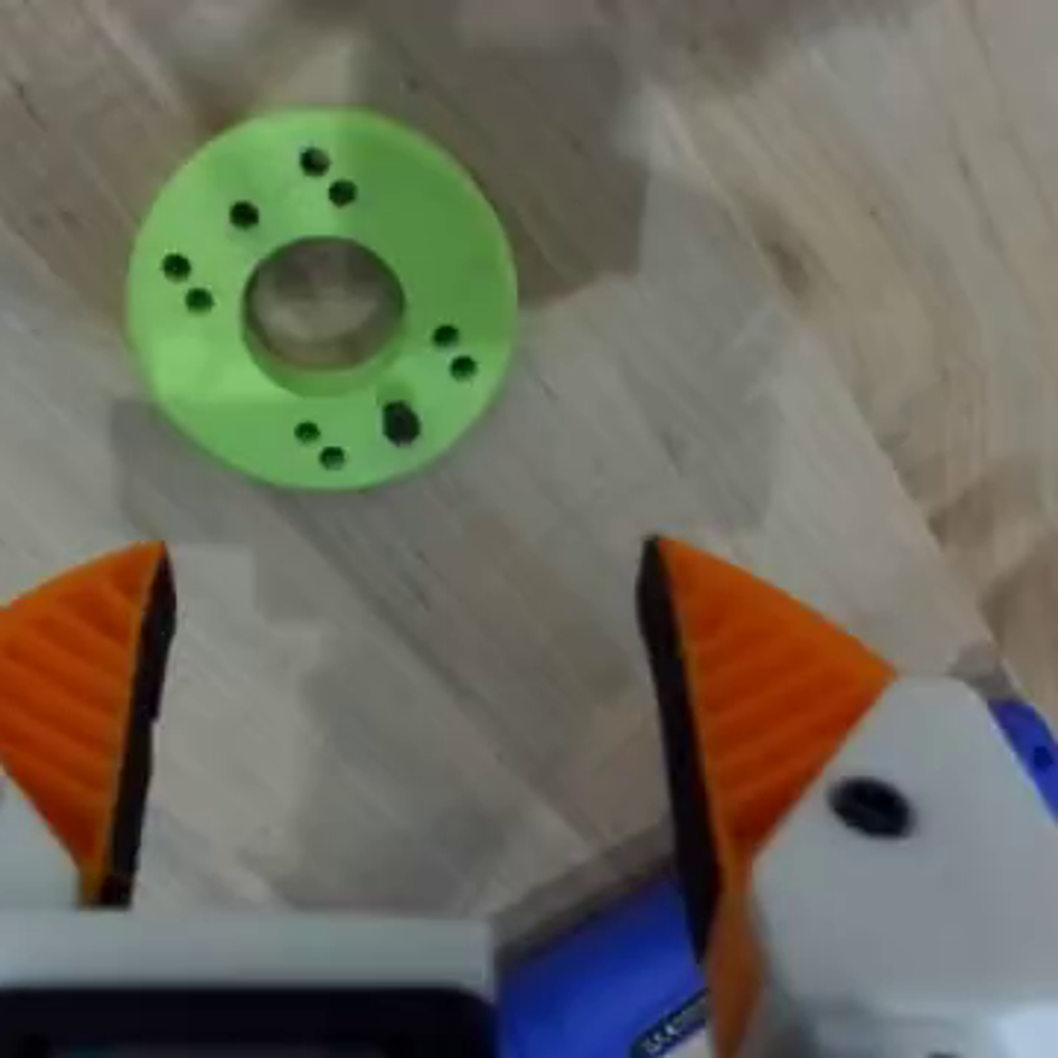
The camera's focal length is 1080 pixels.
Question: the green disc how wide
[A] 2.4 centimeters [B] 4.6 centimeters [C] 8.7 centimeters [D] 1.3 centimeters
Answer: C

